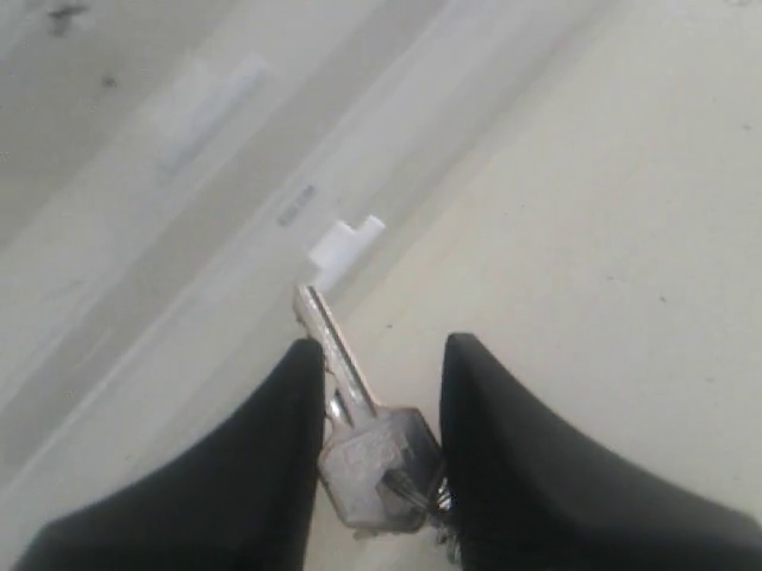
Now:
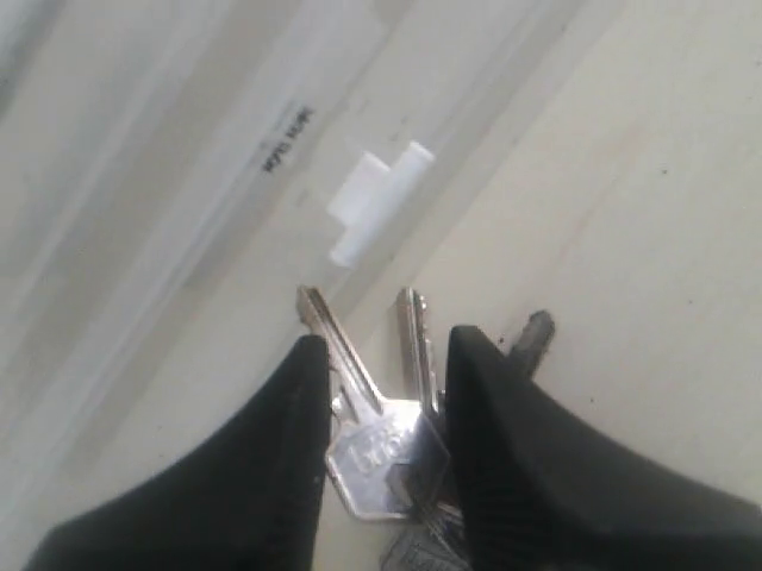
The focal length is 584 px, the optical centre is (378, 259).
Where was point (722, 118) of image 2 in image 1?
[533, 183]
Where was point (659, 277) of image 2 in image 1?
[497, 279]
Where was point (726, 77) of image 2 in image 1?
[536, 160]
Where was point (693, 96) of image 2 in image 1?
[517, 170]
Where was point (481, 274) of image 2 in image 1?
[386, 279]
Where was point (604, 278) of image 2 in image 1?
[465, 281]
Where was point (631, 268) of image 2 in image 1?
[481, 274]
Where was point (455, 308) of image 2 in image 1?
[367, 303]
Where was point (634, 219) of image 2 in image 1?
[483, 243]
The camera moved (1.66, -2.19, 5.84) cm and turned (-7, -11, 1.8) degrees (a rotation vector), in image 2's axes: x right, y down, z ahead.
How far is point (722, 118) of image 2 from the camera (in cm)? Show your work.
In image 1: (533, 183)
Lens distortion: small
Without the rotation = (533, 183) rotated by (7, 11, -1.8) degrees = (663, 93)
Shift in x = 663 - 722 = -59 px
Pixels from centre = 663 - 378 = 285 px
Depth = (focal length × move right - pixels from centre × move ahead) / shift = (584 × 1.66 - 285 × 5.84) / (-59) = (969.44 - 1664.4) / (-59) = -694.96 / (-59) = 11.8 cm
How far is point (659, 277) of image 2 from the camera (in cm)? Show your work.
In image 1: (497, 279)
Lens distortion: small
Without the rotation = (497, 279) rotated by (7, 11, -1.8) degrees = (620, 200)
Shift in y = 200 - 277 = -77 px
Pixels from centre = 200 - 259 = -59 px
Depth = (focal length × move down - pixels from centre × move ahead) / shift = (584 × (-2.19) - (-59) × 5.84) / (-77) = (-1278.96 - (-344.56)) / (-77) = -934.4 / (-77) = 12.1 cm
